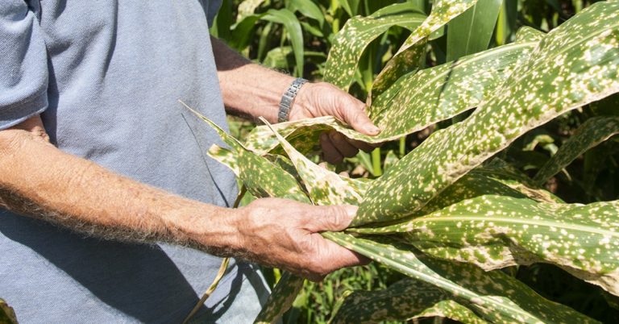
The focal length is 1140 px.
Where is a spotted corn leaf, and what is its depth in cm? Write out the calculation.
Position in the image: (411, 99)
Edge pixels: (254, 150), (534, 46)
Size in the image = √((534 - 254)² + (150 - 46)²) = 299 px
True size ≈ 34.9 cm
Depth = focal length × true size / size in the image = 1140 × 34.9 / 299 = 133.1 cm
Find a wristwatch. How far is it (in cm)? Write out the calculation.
Position in the image: (289, 99)
Edge pixels: (279, 122), (300, 77)
Size in the image = √((300 - 279)² + (122 - 77)²) = 50 px
True size ≈ 6.7 cm
Depth = focal length × true size / size in the image = 1140 × 6.7 / 50 = 152.8 cm
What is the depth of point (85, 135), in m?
1.366
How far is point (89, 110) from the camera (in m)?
1.358
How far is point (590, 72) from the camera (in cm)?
107.4
